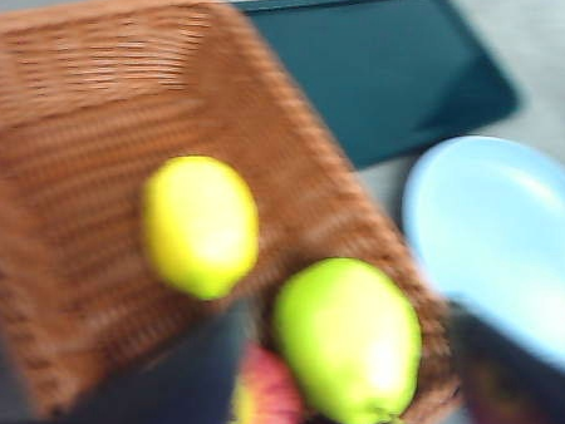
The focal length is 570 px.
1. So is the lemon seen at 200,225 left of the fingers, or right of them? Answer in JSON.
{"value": "left"}
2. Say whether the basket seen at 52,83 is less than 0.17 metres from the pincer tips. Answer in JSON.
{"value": false}
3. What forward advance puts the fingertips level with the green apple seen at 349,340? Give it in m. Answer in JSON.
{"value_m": 0.114}
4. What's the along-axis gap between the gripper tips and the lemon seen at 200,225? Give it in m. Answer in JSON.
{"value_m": 0.151}
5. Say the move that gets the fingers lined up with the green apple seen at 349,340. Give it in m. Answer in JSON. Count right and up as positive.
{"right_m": 0.001, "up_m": -0.086}
